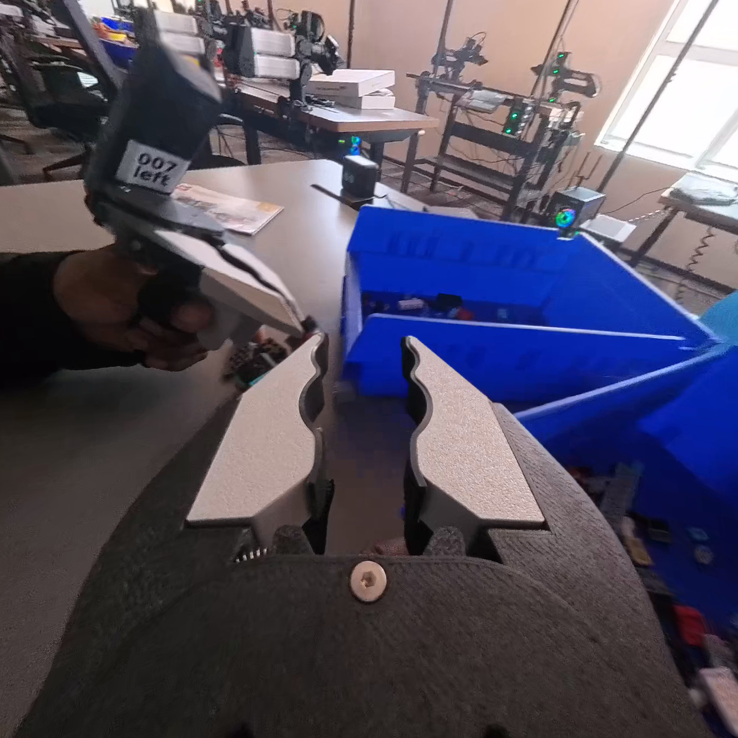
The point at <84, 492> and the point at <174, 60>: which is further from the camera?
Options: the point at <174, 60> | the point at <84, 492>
the point at <84, 492>
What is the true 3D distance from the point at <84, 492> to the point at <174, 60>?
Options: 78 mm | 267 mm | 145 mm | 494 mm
267 mm
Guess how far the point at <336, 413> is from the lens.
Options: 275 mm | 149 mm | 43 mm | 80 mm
275 mm
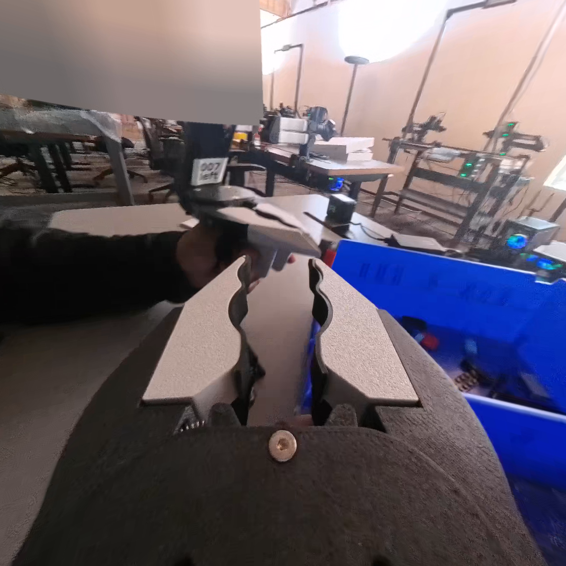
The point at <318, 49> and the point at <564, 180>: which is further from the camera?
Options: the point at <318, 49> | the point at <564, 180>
the point at <318, 49>
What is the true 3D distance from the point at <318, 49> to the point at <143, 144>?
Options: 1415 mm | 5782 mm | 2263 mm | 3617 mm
3617 mm
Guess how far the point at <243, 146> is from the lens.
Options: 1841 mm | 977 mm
1841 mm
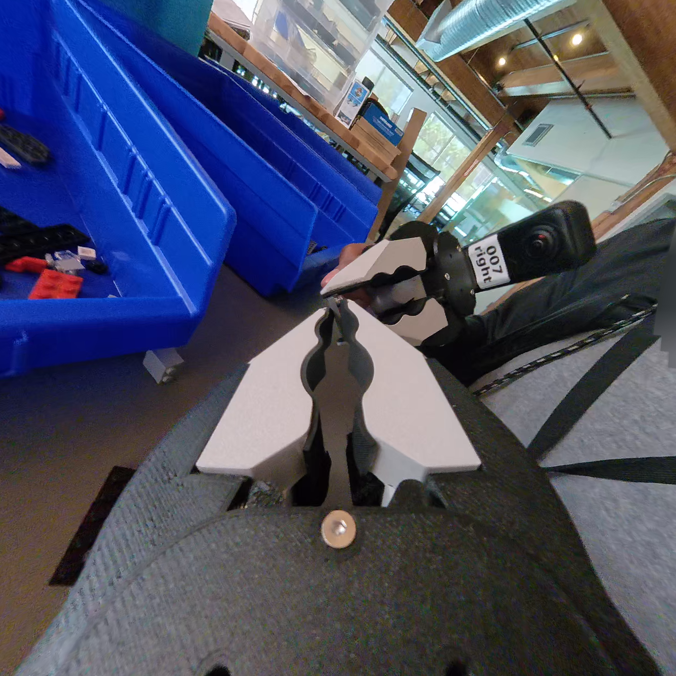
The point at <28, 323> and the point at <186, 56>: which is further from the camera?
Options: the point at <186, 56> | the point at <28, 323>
the point at <186, 56>
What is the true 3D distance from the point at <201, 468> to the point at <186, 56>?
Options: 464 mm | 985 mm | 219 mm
464 mm
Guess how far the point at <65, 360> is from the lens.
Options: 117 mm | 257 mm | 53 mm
117 mm
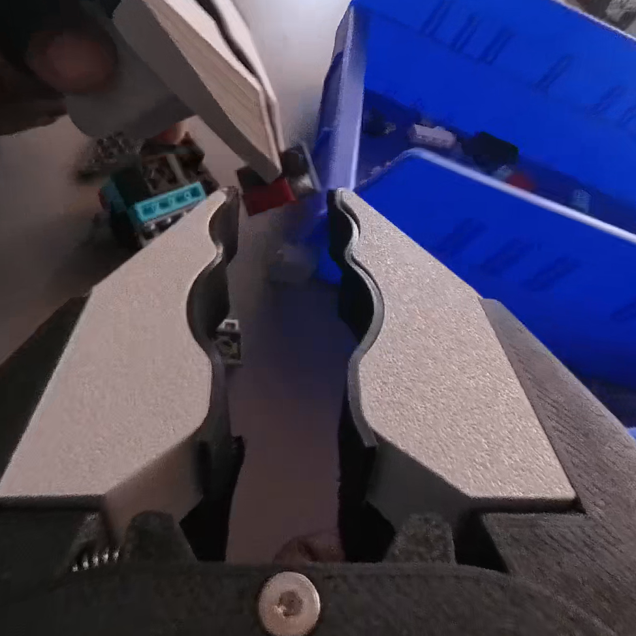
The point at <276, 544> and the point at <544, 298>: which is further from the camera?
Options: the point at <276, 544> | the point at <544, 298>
the point at <544, 298>
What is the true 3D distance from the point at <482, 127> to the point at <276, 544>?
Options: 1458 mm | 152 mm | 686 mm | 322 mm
322 mm
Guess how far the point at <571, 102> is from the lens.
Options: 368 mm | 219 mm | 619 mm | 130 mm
368 mm
